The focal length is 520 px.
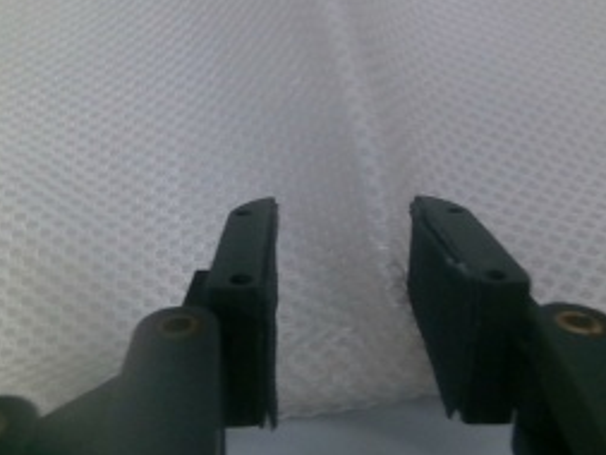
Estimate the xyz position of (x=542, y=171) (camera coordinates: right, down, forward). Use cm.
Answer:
(6.2, -1.5, 13.5)

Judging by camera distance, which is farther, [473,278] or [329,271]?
[329,271]

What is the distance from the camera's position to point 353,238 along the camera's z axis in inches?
4.68

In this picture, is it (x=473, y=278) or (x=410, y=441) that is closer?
(x=473, y=278)

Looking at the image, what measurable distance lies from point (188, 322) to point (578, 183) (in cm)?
10.6

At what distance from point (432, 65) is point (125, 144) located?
98 mm

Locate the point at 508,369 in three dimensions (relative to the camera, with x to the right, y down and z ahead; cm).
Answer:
(2.9, 2.0, 7.5)

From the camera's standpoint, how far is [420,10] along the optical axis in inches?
6.90

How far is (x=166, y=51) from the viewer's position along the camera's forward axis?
165mm

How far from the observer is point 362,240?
0.118 metres

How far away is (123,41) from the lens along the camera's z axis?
0.166 meters

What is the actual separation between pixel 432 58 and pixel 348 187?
2.57 inches

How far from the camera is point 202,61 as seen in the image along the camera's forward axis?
163 mm

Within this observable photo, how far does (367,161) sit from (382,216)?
0.019 metres

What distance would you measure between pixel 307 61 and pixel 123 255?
83 mm

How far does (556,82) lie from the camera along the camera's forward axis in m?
0.160

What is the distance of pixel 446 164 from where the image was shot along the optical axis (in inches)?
5.50

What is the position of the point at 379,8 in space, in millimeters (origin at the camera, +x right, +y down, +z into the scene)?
(26, -74, 174)

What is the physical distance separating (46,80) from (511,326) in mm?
153

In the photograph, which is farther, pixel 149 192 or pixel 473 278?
pixel 149 192

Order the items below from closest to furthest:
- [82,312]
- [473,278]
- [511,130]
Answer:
1. [473,278]
2. [82,312]
3. [511,130]

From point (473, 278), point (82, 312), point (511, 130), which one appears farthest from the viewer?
point (511, 130)

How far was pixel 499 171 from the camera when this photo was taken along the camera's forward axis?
0.137 meters
